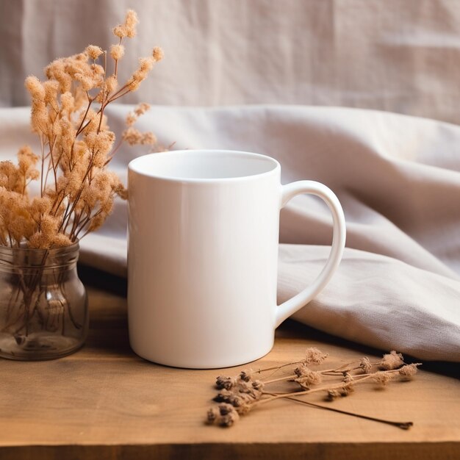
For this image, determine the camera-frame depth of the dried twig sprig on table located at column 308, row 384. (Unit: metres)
0.574 m
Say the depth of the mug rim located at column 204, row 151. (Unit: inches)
24.9 in
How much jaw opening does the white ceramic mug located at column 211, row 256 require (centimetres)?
11.3 cm
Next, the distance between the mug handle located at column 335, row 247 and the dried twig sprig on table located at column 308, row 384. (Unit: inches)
3.0 in
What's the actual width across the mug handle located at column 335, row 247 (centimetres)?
4.0 cm
